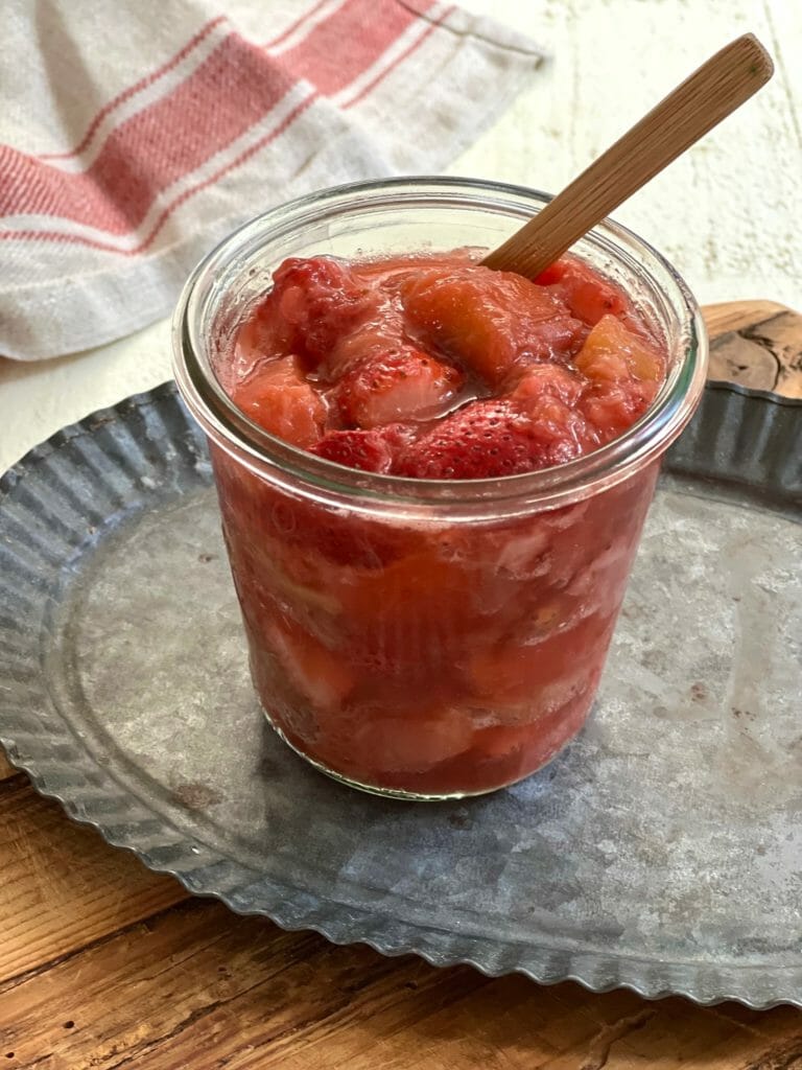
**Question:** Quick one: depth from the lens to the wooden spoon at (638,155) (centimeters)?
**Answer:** 40.0 cm.

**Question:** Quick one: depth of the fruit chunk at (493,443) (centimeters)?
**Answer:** 38.2 cm.

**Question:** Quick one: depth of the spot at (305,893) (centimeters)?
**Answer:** 42.0 cm.

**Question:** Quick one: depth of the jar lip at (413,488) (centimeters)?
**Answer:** 37.1 cm.

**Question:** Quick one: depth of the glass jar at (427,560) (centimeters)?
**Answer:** 38.2 cm.

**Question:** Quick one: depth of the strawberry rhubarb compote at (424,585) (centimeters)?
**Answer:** 38.6 cm.

